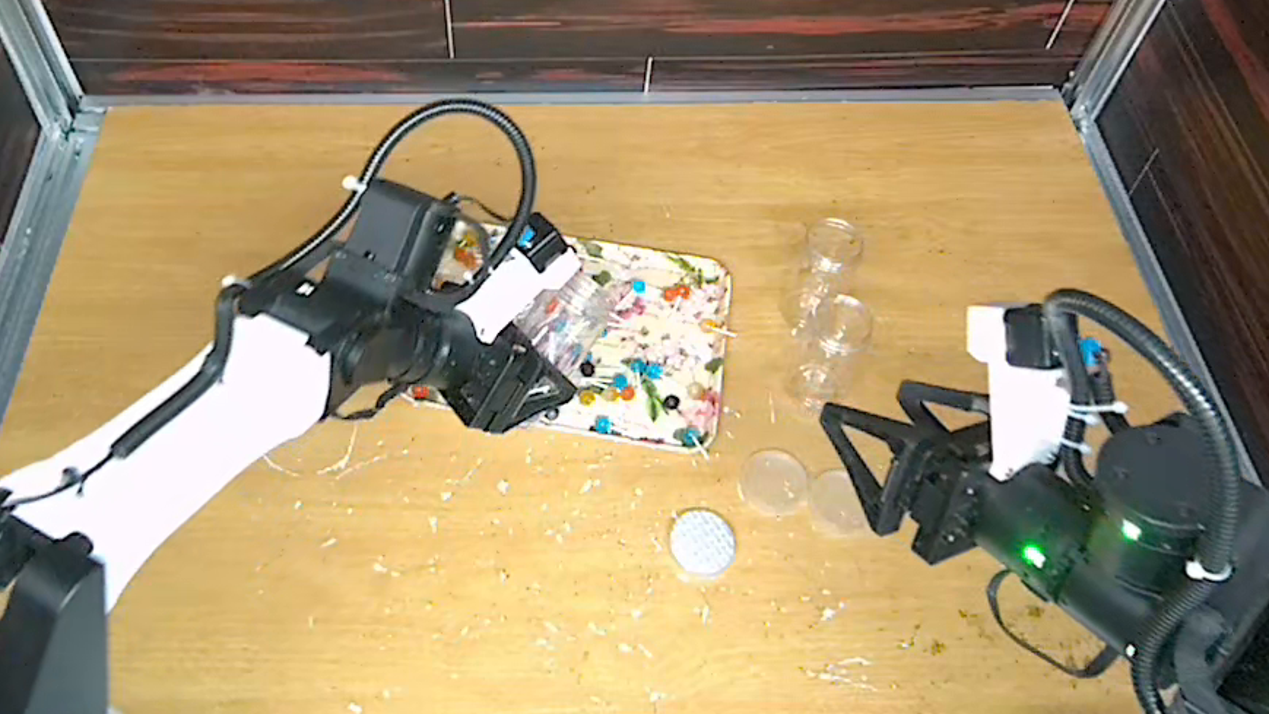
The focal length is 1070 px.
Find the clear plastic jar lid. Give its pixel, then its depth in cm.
(771, 481), 93.4 cm
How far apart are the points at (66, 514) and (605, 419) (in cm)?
57.1
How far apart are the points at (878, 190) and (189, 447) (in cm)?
83.7
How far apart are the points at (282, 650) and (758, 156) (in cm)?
68.3
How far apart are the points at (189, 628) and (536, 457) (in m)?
0.32
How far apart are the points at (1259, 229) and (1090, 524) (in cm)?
63.0
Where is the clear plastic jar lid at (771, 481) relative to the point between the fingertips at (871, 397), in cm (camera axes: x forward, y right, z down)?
26.7, 0.0, 12.1
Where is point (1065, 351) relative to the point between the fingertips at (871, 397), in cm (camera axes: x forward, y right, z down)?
-14.1, 4.9, -4.9
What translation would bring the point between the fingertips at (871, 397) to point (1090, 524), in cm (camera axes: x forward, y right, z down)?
-17.2, 4.5, 2.7
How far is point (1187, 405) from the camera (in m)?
0.42
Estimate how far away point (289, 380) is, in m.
0.57
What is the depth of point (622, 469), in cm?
94.9
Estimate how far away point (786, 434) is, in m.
0.97
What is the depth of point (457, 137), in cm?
68.6
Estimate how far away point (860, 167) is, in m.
1.16
